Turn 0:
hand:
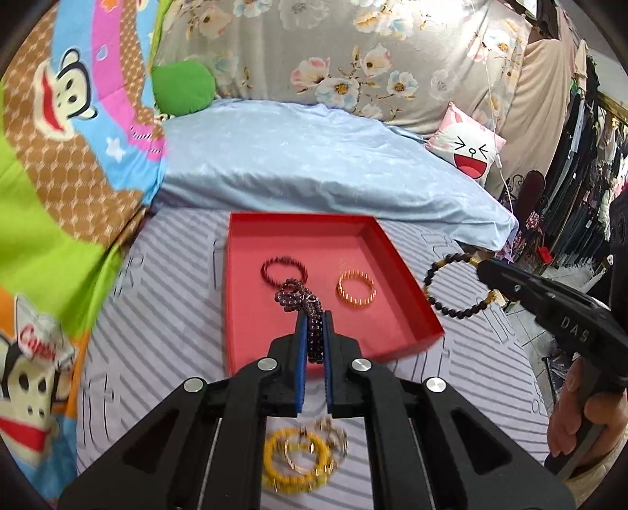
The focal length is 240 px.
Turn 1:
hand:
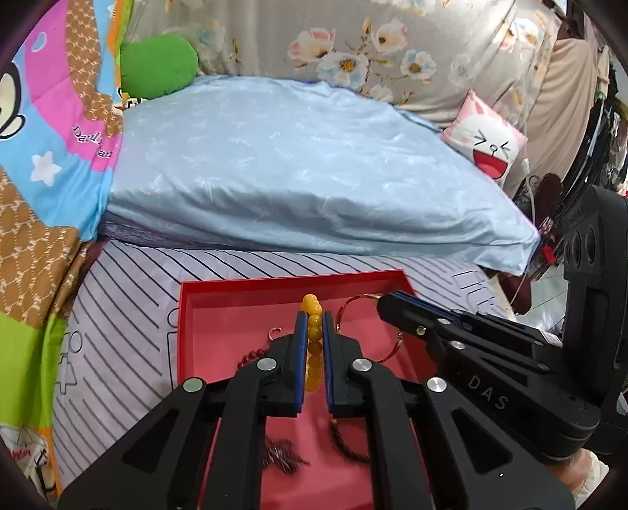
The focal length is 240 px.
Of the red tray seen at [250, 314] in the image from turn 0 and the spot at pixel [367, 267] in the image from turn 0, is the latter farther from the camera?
yes
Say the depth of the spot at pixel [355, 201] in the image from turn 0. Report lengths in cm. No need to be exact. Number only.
54
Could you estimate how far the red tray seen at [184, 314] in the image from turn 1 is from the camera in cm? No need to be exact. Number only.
19
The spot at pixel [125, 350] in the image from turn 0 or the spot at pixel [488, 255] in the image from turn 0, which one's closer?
spot at pixel [125, 350] in the image from turn 0
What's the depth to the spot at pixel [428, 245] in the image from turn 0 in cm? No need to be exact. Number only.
47
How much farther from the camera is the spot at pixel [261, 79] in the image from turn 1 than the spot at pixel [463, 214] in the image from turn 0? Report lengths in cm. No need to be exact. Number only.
15
